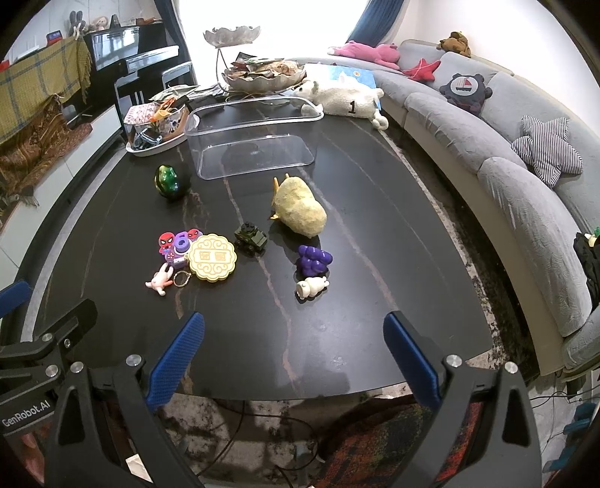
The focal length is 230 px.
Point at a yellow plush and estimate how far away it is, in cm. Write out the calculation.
Position in the image: (299, 210)
Edge pixels: (286, 225), (308, 186)
Apparent span = sqrt((308 - 286)^2 + (225 - 186)^2) = 45 px
True span: about 5.4 cm
Depth = focal length * true span / apparent span = 230 * 5.4 / 45 = 27.6 cm
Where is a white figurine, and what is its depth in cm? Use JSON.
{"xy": [161, 280], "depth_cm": 23.6}
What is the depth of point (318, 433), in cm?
43.2
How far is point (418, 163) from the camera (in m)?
1.191
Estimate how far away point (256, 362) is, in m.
0.200
